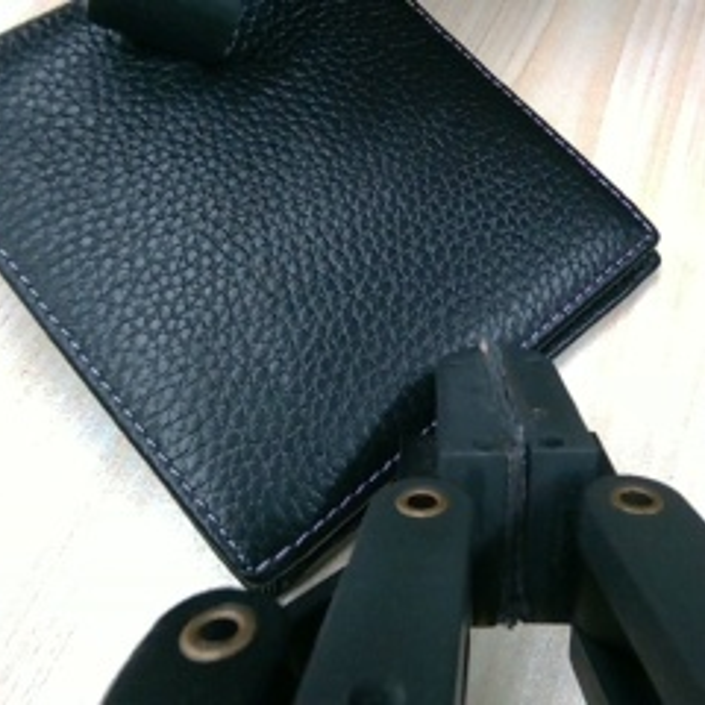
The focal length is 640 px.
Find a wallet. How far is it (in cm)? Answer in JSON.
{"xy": [298, 212], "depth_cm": 10.1}
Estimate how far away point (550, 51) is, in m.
0.165
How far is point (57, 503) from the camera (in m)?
0.110
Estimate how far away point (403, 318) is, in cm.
9.8
